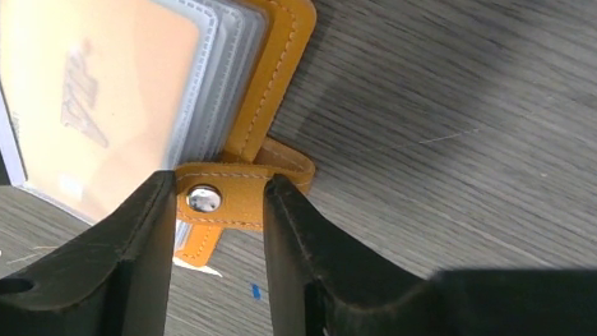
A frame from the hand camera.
<question>Is the orange wallet at 258,157 found on the right side of the jaws from the camera's view?</question>
<answer>Yep.</answer>
<question>In this picture, how far from the camera is the orange wallet at 258,157?</question>
<answer>Around 148 millimetres.</answer>
